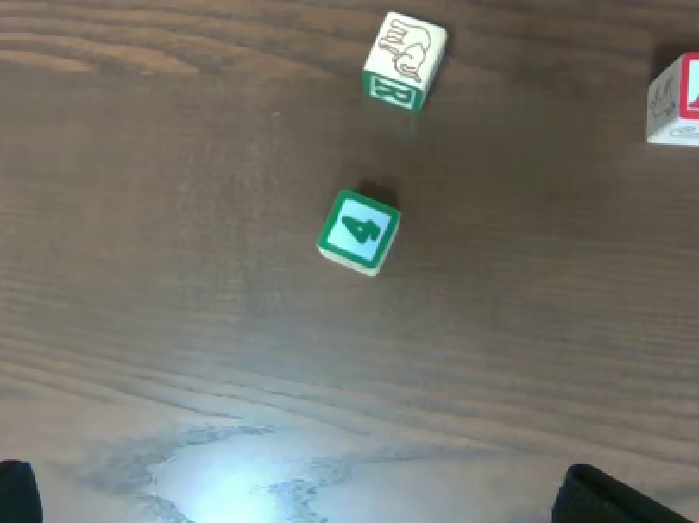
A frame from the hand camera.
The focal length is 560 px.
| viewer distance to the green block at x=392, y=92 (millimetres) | 270 |
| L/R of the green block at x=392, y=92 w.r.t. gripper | right |
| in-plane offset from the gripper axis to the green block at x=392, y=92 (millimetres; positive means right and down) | [+49, -41] |
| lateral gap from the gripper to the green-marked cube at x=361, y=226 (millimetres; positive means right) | +32 |
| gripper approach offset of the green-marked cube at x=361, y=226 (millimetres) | 170 |
